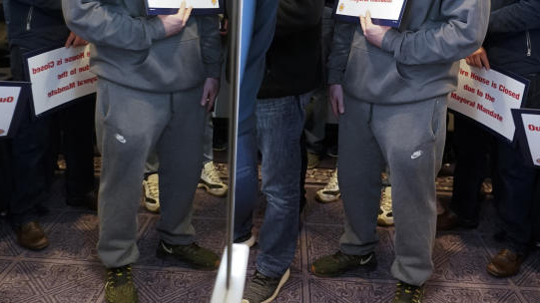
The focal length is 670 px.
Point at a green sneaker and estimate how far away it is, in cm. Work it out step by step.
Pixel: (342, 263)
Endpoints: (309, 267), (375, 260)
Apparent span = sqrt((375 - 309)^2 + (267 - 260)^2) = 66 px
Physical span: about 26.6 cm
Distance = focal length * physical span / apparent span = 670 * 26.6 / 66 = 270.0 cm
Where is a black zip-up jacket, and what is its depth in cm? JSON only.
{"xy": [296, 2], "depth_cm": 223.5}
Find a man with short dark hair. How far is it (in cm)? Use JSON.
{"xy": [406, 79], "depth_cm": 225.2}
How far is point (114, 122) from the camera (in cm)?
69.8
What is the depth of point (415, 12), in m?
2.226
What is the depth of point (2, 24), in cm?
69.3
